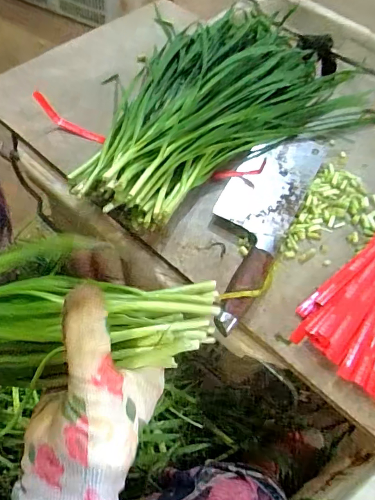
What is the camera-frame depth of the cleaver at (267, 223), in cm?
47.1
